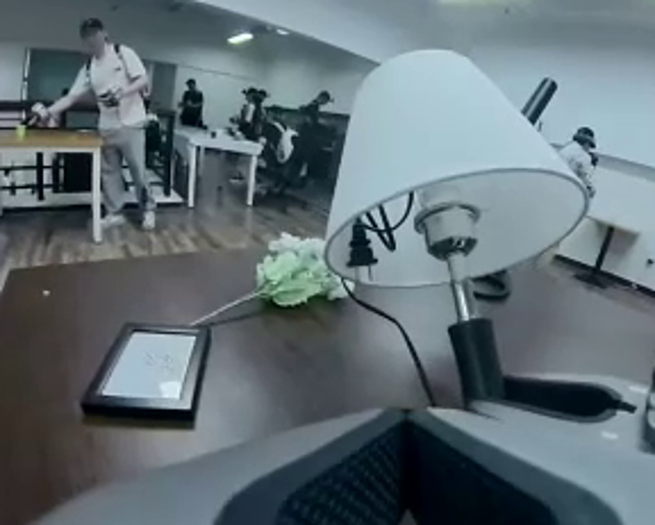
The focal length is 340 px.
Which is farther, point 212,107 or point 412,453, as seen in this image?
point 212,107

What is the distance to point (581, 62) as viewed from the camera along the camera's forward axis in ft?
9.103

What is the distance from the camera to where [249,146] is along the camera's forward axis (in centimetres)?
363.9

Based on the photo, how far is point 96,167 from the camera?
2.255m

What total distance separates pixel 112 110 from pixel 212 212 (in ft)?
4.539

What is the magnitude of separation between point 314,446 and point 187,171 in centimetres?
392.9

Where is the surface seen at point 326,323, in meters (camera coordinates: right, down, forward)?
(-0.003, 0.092, 0.515)

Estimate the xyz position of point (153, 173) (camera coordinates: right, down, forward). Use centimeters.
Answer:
(-192.7, -93.9, 361.7)

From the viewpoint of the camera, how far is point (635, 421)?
0.437 ft

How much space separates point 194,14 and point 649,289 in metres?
6.359

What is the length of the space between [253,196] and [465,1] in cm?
367.9

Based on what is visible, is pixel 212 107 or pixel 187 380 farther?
pixel 212 107

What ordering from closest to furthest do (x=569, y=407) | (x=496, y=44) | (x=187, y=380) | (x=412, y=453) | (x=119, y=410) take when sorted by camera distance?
(x=412, y=453) < (x=569, y=407) < (x=119, y=410) < (x=187, y=380) < (x=496, y=44)

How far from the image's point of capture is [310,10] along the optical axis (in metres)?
3.439

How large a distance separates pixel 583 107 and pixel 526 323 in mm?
3790

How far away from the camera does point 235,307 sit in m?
0.525

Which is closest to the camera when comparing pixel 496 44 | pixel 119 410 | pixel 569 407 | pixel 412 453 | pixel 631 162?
pixel 412 453

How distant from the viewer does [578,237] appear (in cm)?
323.1

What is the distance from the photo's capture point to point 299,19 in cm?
344.0

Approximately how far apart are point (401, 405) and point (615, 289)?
12.582 ft

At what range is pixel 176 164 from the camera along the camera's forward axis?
12.436 ft

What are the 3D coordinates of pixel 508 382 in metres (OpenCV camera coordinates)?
(0.130, 0.092, 0.224)

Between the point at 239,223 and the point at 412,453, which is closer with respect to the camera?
the point at 412,453
